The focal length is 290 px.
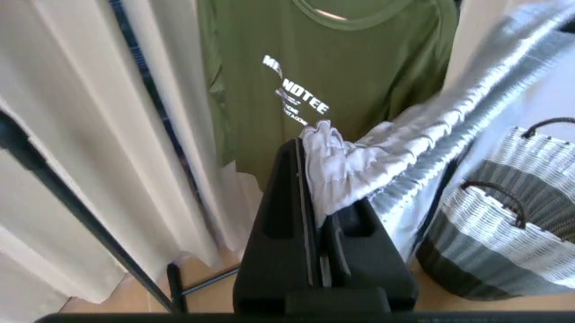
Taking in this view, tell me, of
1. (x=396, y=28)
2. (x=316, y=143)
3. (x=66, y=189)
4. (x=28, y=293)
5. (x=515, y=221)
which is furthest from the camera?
(x=28, y=293)

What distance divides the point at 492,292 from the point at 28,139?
3.626 ft

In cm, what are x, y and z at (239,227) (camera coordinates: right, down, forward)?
(-15.0, 22.9, 101.7)

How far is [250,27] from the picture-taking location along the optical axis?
0.452 metres

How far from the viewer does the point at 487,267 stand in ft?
2.521

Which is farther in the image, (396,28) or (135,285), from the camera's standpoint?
(135,285)

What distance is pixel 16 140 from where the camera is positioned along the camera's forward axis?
0.371 metres

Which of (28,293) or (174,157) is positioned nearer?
(174,157)

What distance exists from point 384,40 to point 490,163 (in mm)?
801

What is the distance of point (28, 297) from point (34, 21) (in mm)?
833

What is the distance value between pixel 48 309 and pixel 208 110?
0.896 metres

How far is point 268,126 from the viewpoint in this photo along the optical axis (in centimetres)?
58.5

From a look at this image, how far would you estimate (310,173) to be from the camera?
0.102 m

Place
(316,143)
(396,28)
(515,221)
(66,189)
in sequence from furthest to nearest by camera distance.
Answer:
1. (515,221)
2. (66,189)
3. (396,28)
4. (316,143)

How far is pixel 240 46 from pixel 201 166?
336mm

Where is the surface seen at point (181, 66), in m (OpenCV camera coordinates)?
(-0.190, -0.179, 0.555)

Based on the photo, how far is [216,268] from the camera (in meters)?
1.049

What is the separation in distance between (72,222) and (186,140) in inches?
16.01

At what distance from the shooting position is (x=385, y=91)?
0.414 m

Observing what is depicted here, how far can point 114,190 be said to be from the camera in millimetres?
717

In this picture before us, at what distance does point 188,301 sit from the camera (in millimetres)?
986

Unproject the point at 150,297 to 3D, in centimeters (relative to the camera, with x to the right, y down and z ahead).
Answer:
(-45.4, 46.9, 100.3)

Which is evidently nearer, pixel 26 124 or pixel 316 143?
pixel 316 143
